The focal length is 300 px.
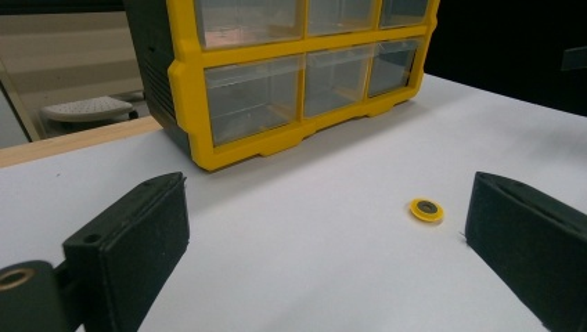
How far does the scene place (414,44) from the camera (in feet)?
1.437

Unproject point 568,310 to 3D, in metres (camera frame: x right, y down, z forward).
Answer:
(0.057, 0.030, 0.062)

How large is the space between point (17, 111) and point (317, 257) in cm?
130.3

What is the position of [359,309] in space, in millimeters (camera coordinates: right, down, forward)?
(42, 93, 194)

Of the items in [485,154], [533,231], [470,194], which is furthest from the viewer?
[485,154]

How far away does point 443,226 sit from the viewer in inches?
10.26

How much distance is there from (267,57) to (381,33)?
0.178 meters

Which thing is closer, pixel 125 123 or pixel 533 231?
pixel 533 231

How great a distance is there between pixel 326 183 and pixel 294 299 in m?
0.134

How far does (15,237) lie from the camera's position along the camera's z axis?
0.232 metres

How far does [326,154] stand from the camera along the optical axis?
1.170 feet

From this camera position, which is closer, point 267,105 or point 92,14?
point 267,105

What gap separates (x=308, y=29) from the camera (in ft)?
1.044

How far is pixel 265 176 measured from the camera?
0.314 meters

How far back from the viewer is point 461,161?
0.353 metres

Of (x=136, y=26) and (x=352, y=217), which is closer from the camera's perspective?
(x=352, y=217)

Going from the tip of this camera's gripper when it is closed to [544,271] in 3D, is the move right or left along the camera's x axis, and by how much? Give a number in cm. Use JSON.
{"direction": "right", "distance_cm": 4.7}

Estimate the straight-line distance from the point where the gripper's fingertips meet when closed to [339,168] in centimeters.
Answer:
22.3

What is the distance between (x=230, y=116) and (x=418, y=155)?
0.224 meters

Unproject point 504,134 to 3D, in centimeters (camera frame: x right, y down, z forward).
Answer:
(29.2, -4.3, 41.4)

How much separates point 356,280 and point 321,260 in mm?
29

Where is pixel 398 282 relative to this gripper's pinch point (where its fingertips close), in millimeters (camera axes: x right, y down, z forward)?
(64, 75, 98)

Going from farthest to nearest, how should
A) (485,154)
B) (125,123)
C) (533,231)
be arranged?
(125,123), (485,154), (533,231)

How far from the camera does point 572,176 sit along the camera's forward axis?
13.18 inches

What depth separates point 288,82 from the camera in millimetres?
333

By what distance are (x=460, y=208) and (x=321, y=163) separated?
14.4 centimetres

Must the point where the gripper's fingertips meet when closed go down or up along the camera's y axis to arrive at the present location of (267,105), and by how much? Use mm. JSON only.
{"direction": "up", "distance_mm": 74}
